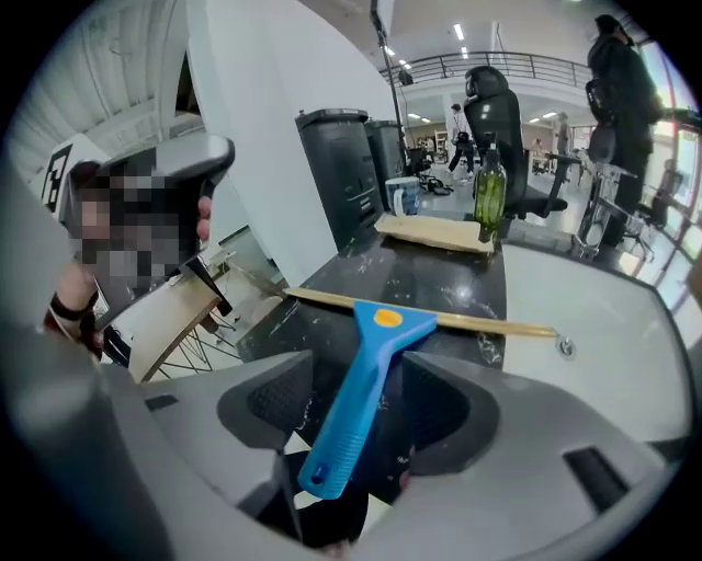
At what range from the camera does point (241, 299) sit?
62.46 inches

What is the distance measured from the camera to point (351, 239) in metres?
1.12

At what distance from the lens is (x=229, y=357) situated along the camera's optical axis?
44.34 inches

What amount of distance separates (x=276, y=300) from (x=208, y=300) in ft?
2.54

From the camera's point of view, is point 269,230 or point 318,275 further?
point 269,230

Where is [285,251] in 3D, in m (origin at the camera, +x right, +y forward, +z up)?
(-0.275, 0.641, 0.099)

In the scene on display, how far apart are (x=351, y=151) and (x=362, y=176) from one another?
0.595 ft

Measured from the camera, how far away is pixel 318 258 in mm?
765

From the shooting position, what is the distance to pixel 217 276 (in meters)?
2.34

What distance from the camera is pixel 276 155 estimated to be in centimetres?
47.7

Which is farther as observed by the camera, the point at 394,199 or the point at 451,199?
the point at 451,199

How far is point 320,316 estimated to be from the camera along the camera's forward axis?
0.21 m

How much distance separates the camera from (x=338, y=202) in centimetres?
95.4

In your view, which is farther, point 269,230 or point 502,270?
point 269,230

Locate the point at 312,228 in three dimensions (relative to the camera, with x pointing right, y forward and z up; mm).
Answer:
(-180, 691, 205)

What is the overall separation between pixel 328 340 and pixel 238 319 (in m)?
1.62

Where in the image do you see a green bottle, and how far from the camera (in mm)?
(489, 187), 238 mm

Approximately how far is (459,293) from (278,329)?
0.789 feet
